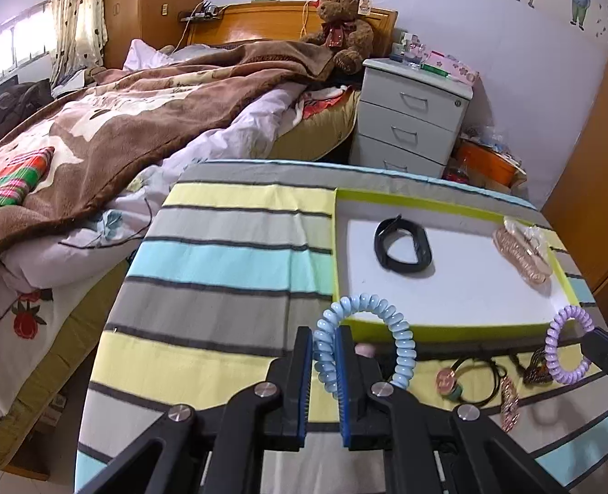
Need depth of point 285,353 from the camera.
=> 189 millimetres.
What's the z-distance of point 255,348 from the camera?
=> 190 millimetres.
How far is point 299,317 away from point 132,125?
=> 622 millimetres.
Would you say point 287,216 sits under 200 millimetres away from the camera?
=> No.
